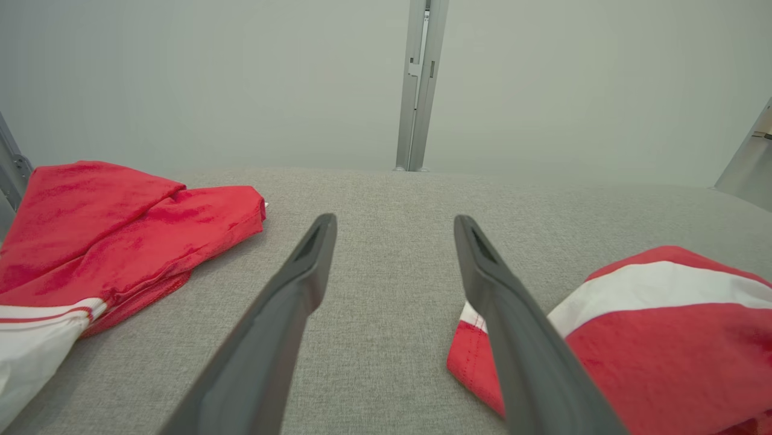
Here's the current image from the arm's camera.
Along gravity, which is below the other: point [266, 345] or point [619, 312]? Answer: point [619, 312]
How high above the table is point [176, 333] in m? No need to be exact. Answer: 0.00 meters
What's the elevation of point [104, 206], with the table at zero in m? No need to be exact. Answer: 0.04 meters
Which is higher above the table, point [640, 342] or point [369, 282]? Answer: point [640, 342]
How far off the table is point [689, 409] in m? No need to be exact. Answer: 0.05 meters
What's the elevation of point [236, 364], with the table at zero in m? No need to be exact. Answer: 0.14 meters
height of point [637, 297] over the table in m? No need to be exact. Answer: 0.06 meters
